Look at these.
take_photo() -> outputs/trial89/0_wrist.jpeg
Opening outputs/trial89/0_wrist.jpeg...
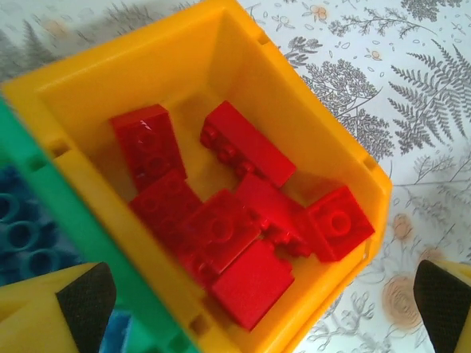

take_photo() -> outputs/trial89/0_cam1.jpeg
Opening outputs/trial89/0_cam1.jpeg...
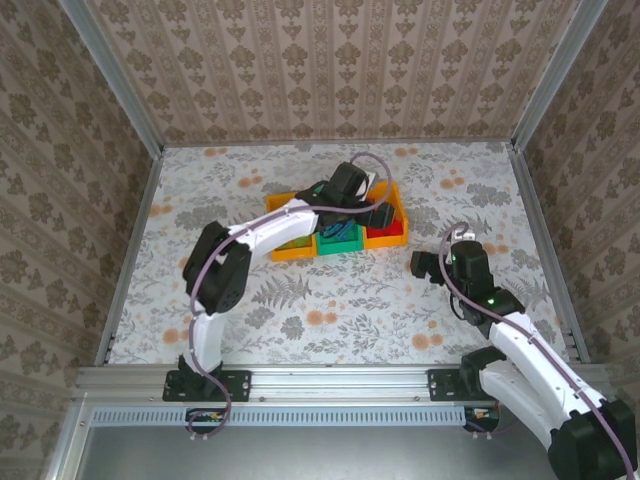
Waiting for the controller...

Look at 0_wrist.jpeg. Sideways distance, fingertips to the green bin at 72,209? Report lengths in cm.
left by 7.3 cm
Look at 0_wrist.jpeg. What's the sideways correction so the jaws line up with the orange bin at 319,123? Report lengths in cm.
right by 3.0 cm
